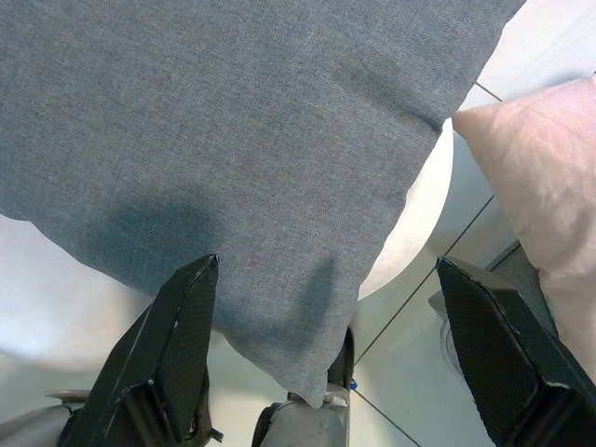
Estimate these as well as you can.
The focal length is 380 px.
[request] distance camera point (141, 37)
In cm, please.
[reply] About 16.5 centimetres.
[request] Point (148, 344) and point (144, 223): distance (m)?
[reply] Just about 0.106 metres.
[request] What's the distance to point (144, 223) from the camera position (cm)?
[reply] That's 17.1 centimetres.
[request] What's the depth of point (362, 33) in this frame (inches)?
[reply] 6.5 inches, roughly.
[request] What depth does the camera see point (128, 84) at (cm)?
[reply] Roughly 16.1 centimetres from the viewpoint.
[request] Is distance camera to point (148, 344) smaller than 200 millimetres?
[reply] Yes.
